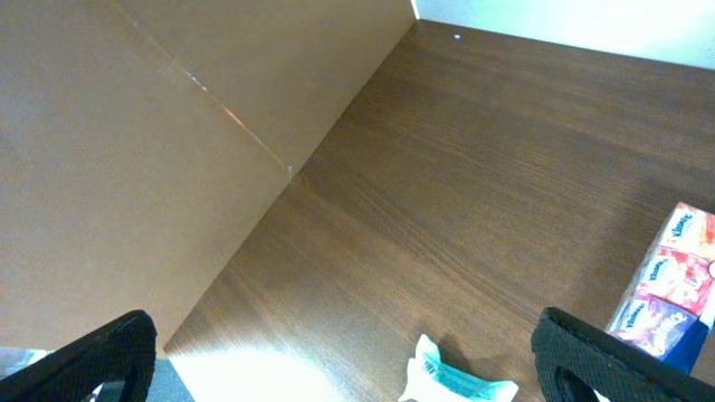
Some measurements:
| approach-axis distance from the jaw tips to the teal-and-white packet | 0.21 meters |
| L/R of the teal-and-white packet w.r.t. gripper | right |
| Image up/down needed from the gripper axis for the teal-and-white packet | down |
